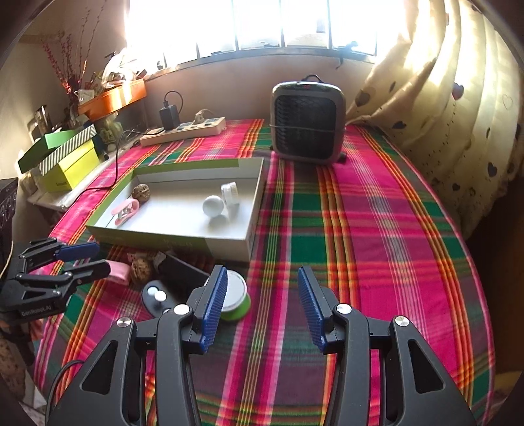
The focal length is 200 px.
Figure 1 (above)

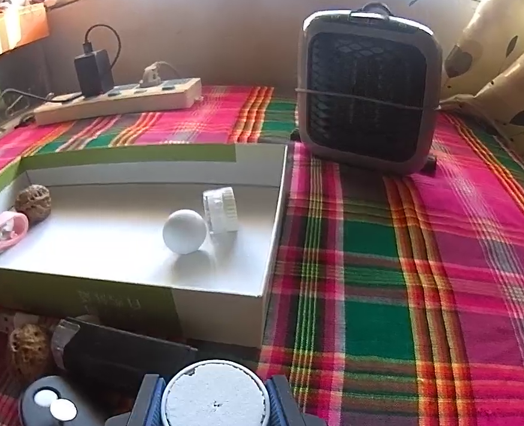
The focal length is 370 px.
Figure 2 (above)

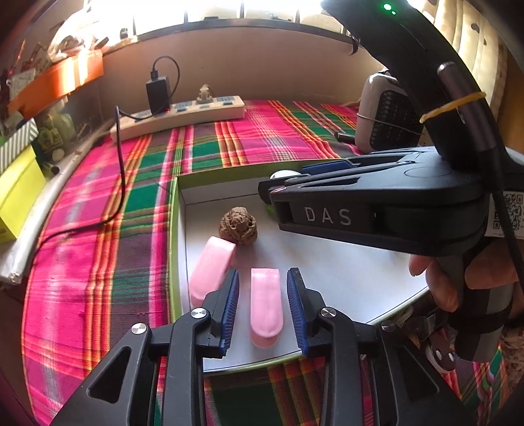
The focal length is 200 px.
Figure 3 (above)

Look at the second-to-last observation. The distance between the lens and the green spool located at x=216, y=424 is 9.3 cm.
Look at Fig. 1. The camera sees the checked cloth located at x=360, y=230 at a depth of 21.2 cm.
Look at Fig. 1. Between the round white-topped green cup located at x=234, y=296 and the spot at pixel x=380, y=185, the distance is 26.6 cm.
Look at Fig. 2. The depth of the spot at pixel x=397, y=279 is 20.1 cm.
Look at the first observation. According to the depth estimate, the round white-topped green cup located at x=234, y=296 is 13.8 cm from the camera.
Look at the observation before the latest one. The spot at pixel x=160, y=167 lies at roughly 27.9 cm from the camera.
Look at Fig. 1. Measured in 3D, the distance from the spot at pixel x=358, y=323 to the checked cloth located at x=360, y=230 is 16.8 cm.
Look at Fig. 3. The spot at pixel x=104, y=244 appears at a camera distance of 14.7 cm.
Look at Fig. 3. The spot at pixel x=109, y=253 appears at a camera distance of 14.2 cm.
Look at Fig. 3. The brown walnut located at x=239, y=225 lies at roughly 13.7 cm from the camera.
